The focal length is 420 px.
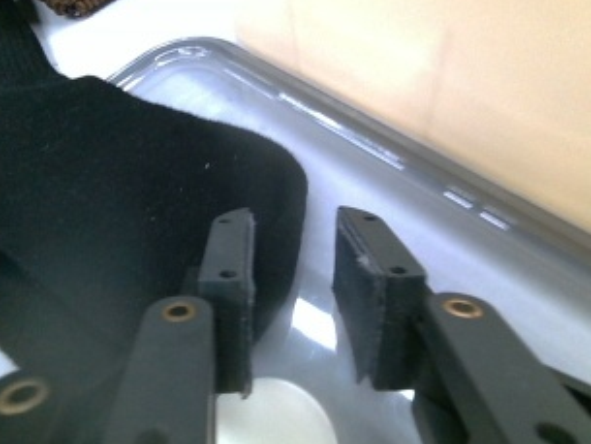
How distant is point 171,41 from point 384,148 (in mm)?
112

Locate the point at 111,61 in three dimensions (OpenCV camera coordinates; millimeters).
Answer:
(-87, -76, 190)

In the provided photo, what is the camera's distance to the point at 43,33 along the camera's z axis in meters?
0.208

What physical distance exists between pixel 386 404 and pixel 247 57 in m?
0.143

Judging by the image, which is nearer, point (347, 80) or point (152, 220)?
point (152, 220)

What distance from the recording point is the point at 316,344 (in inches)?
4.62

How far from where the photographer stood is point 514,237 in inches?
5.15

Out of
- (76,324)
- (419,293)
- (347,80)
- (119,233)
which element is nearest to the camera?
(419,293)

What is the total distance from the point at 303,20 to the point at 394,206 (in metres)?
0.070

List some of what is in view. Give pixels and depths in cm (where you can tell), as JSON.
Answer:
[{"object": "beige organizer", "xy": [475, 86], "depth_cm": 11.8}, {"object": "clear tray", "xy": [390, 161]}]

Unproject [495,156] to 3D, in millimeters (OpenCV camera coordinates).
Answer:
(59, -20, 132)

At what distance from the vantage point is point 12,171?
0.480ft

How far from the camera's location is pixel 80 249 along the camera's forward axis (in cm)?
12.2

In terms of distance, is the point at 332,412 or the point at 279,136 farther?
the point at 279,136

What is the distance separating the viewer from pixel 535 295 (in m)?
0.121

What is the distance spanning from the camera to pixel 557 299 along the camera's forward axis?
0.121m

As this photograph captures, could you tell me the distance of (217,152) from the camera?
0.147 metres

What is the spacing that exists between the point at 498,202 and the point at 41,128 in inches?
6.67
